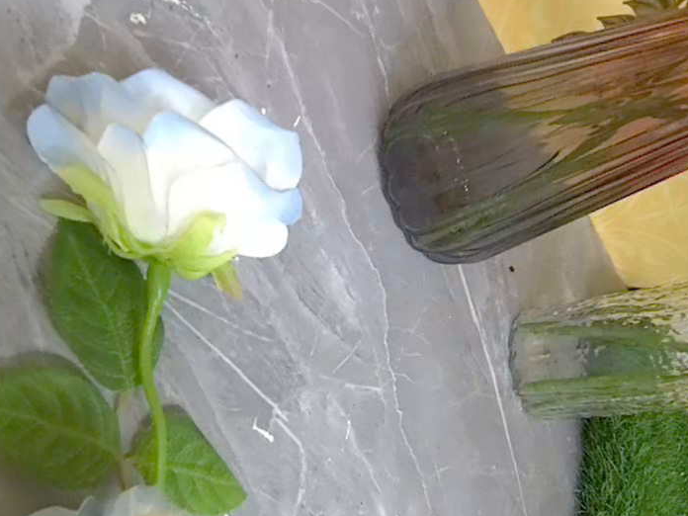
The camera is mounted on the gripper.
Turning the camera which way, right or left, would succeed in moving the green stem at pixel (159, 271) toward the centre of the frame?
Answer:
left
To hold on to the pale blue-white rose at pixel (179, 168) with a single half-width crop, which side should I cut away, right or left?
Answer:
right
